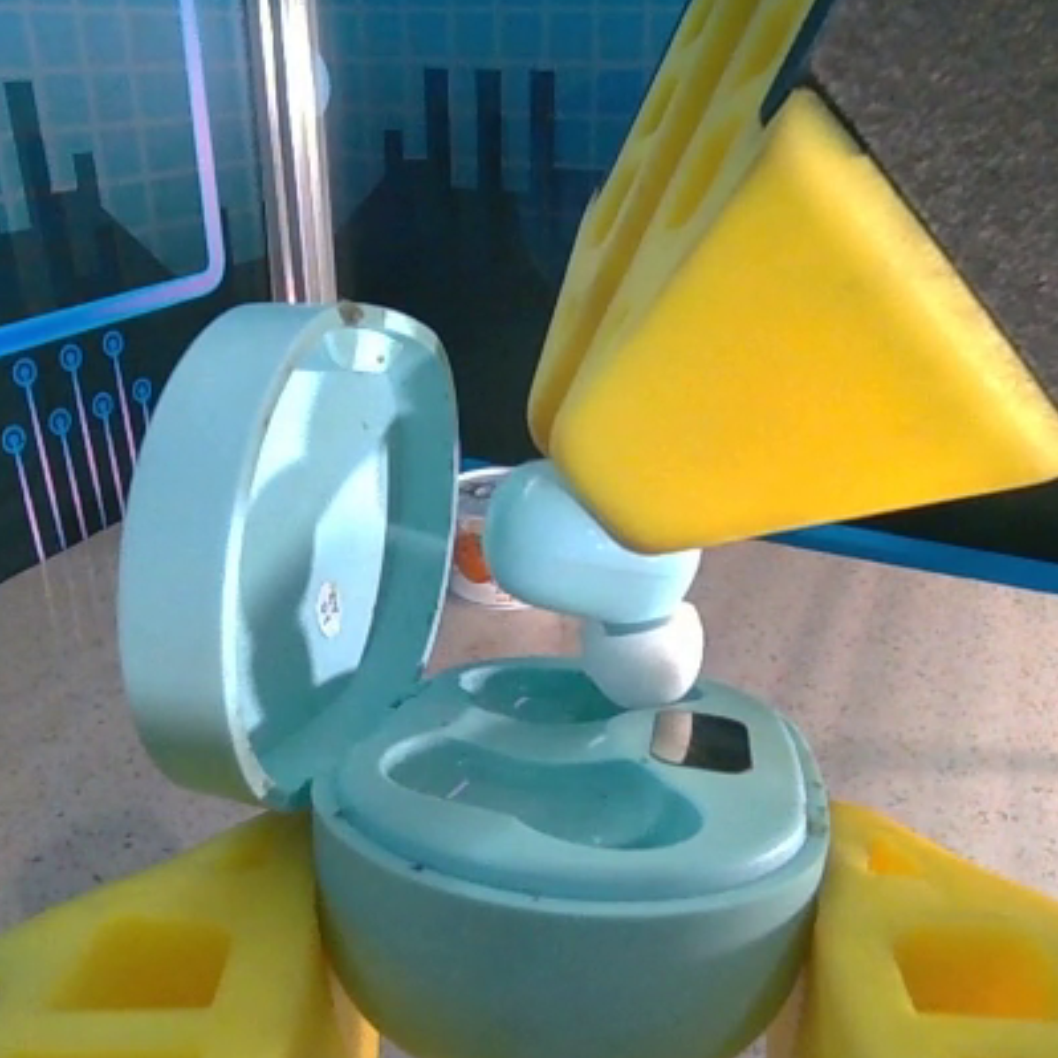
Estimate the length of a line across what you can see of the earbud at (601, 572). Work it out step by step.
True size ≈ 2.6 cm
Edges: (506, 477), (699, 670)
Size in the image = √((699 − 506)² + (670 − 477)²) = 273 px
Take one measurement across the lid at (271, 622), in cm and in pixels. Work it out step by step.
True size ≈ 3.7 cm
Edges: (240, 797), (329, 307)
Size in the image = √((329 − 240)² + (797 − 307)²) = 498 px
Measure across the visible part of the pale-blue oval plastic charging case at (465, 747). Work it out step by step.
True size ≈ 5.7 cm
Edges: (157, 409), (741, 1049)
Size in the image = √((741 − 157)² + (1049 − 409)²) = 866 px
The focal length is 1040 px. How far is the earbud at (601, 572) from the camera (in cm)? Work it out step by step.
Depth = focal length × true size ÷ size in the image = 1040 × 2.6 ÷ 273 = 9.9 cm
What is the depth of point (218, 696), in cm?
6.6
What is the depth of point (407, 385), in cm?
10.3
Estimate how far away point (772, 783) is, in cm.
7.7
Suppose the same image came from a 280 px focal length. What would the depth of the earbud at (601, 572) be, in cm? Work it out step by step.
Depth = focal length × true size ÷ size in the image = 280 × 2.6 ÷ 273 = 2.7 cm
